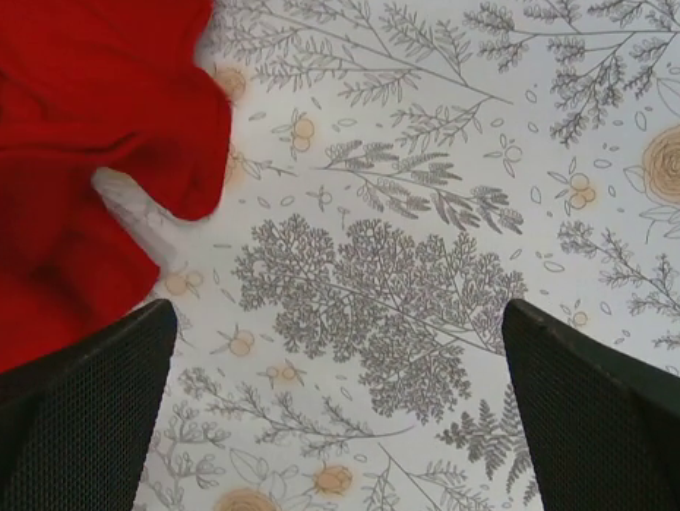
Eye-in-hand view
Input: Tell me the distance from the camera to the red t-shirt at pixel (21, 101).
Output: 28.5 cm
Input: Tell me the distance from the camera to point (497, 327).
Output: 30.6 cm
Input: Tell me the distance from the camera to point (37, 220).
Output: 28.9 cm
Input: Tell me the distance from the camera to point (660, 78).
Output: 27.8 cm
